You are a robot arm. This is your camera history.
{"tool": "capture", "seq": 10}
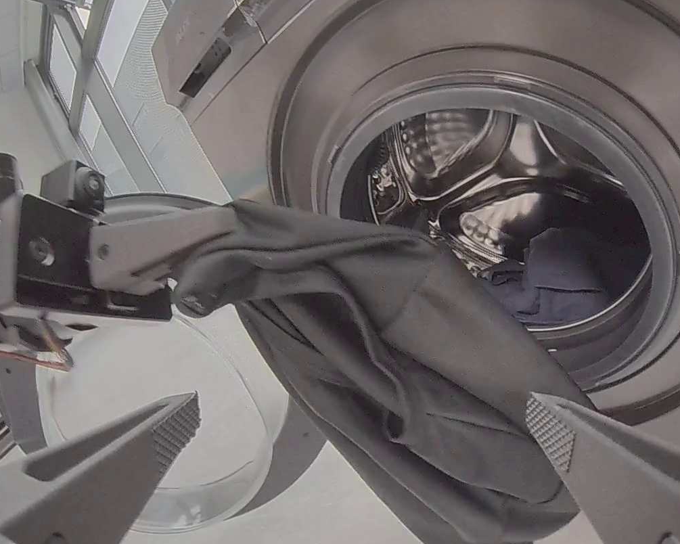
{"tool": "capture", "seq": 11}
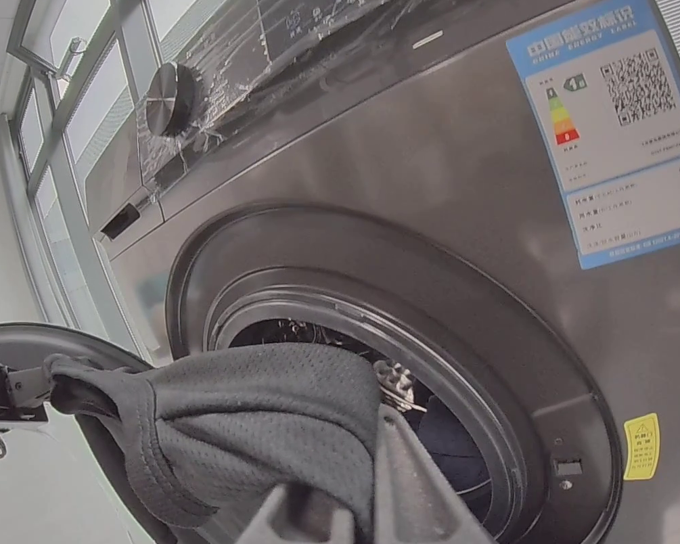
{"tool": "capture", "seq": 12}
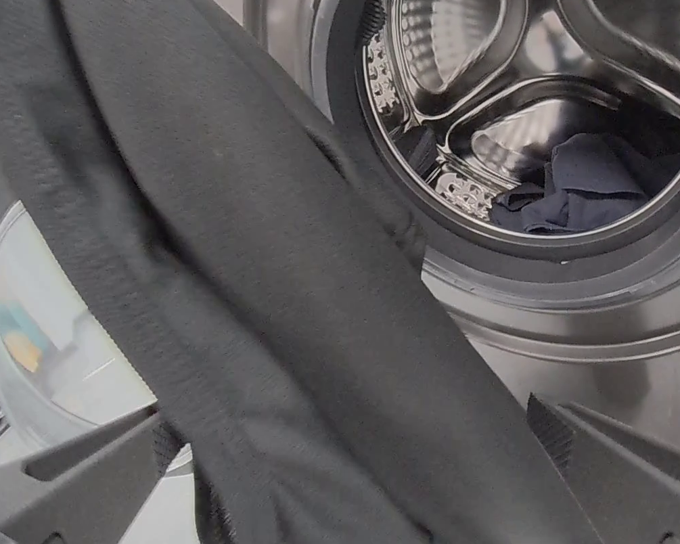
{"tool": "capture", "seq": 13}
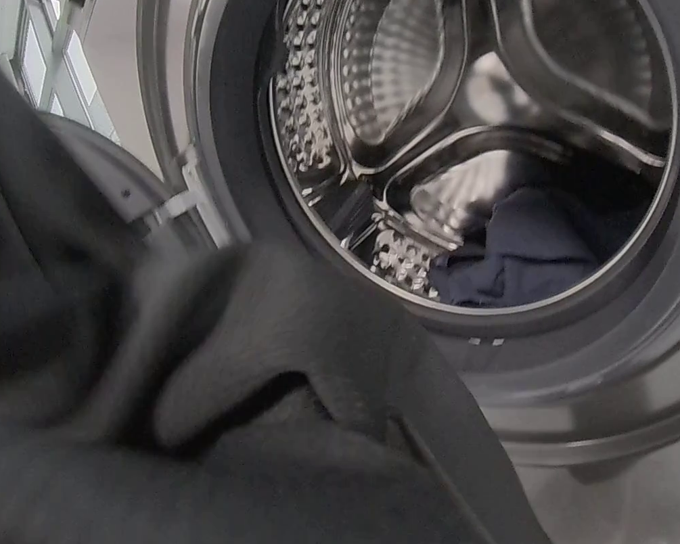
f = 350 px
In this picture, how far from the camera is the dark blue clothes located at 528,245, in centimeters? roughly 29 centimetres
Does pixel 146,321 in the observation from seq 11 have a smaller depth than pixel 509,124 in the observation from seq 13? no
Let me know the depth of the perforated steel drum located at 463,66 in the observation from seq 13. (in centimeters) roughly 34 centimetres
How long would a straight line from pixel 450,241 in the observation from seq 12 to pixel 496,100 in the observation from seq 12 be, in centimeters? roughly 27 centimetres
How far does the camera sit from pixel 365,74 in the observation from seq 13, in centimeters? roughly 45 centimetres
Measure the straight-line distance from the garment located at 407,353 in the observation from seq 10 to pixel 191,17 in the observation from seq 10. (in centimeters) roughly 36 centimetres
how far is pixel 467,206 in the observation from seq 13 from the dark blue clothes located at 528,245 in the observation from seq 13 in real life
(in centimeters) roughly 21 centimetres
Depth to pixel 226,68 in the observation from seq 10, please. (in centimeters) roughly 30 centimetres
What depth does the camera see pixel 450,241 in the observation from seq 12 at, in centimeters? roughly 34 centimetres
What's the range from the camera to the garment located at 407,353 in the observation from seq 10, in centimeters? roughly 16 centimetres
